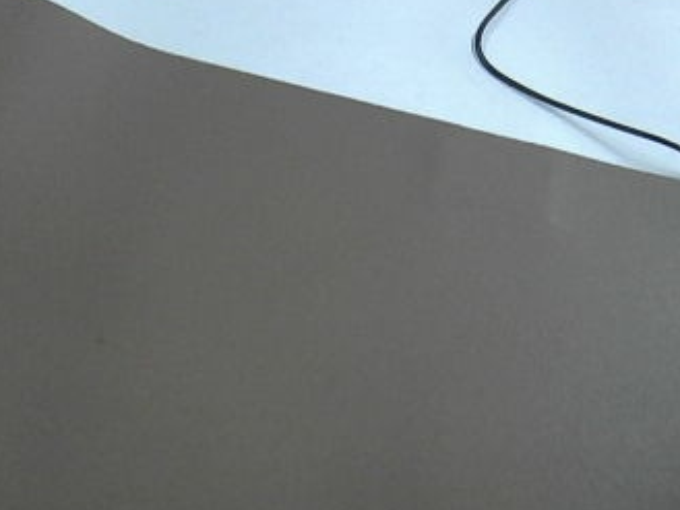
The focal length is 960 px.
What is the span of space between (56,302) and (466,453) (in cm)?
12.2

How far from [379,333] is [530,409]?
49 millimetres

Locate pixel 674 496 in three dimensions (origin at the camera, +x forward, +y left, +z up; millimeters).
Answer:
(255, -92, -66)

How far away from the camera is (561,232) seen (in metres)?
0.311

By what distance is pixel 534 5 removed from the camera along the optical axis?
1.817ft

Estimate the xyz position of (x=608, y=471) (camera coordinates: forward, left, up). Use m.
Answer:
(0.258, -0.074, -0.060)

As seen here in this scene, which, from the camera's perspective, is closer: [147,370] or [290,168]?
[147,370]

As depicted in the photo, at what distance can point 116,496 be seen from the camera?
240mm

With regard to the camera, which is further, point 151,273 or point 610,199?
point 610,199

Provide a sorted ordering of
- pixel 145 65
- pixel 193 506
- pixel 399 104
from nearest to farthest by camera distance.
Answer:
pixel 193 506
pixel 145 65
pixel 399 104

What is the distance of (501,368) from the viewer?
27.6 centimetres

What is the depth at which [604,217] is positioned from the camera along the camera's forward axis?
1.038ft

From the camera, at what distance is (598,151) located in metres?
0.485

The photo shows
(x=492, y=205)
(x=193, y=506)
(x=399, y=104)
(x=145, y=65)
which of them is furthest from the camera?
(x=399, y=104)

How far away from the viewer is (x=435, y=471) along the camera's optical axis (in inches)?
9.96

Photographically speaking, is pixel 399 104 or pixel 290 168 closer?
pixel 290 168

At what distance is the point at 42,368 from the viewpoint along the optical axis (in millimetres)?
262

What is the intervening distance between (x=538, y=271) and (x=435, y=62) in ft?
0.785

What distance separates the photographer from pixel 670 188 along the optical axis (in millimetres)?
327

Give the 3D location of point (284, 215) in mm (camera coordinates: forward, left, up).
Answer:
(304, 17, 12)

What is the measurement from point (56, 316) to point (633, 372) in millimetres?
167

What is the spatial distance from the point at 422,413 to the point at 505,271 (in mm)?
59

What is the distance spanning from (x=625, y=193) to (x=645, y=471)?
10.5 centimetres
